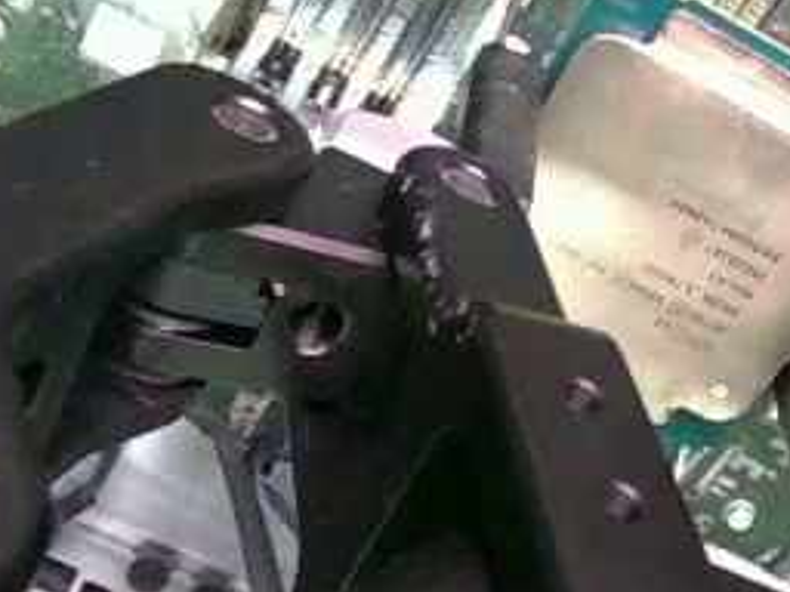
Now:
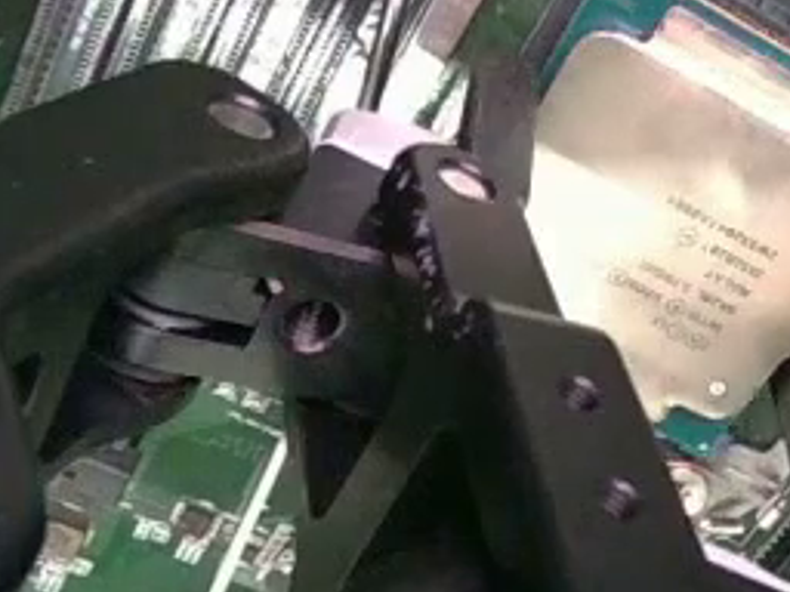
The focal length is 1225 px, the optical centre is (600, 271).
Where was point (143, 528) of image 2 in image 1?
hidden
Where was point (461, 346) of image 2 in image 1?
on the gripper
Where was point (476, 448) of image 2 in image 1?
on the gripper
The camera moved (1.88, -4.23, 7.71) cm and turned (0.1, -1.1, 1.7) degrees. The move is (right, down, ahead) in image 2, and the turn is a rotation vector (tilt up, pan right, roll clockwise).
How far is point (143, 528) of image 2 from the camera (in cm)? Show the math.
Match in image 1: hidden, so can't triangulate
Estimated depth ≈ 18.2 cm
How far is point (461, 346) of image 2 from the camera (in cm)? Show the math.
Match in image 1: it moves with the camera, so can't triangulate
Estimated depth ≈ 9.0 cm
